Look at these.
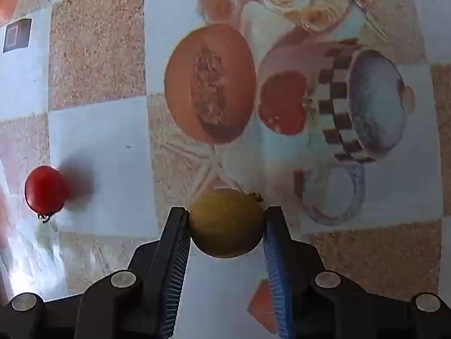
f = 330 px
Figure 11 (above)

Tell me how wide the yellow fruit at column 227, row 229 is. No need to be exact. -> 1 inch.
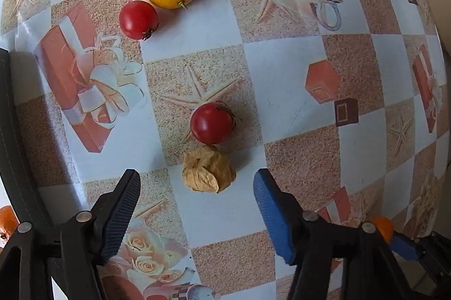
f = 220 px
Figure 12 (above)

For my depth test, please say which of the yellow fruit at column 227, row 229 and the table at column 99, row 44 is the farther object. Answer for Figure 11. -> The table.
